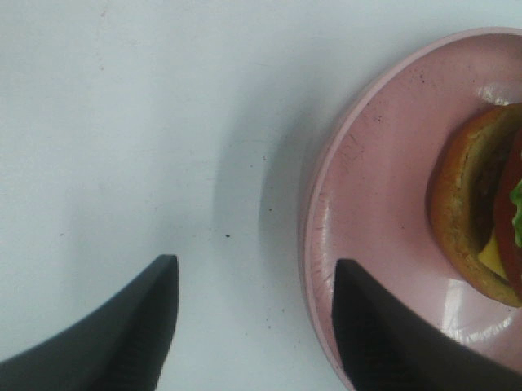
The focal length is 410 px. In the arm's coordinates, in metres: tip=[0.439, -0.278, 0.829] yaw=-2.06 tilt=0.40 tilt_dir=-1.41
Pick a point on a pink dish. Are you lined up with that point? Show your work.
Pink dish: pixel (367, 221)
Going straight down, the gripper lands at: (209, 230)
Offset right in the picture: about 0.078 m
Offset up in the picture: about 0.001 m
Picture right, in the arm's axes = (cos(yaw), sin(yaw)) = (cos(-2.06), sin(-2.06)) = (-0.470, -0.883)
Picture up, in the arm's axes = (-sin(yaw), cos(yaw)) = (0.883, -0.470)
Move = offset right * picture right + offset up * picture up = 0.078 * (-0.470, -0.883) + 0.001 * (0.883, -0.470) = (-0.036, -0.069) m
Target = tip + move = (0.439, -0.278) + (-0.036, -0.069) = (0.403, -0.347) m
Length of the move = sqrt((-0.036)^2 + (-0.069)^2) = 0.078 m
Lined up (within 0.02 m)? 0.078 >= 0.02, so no
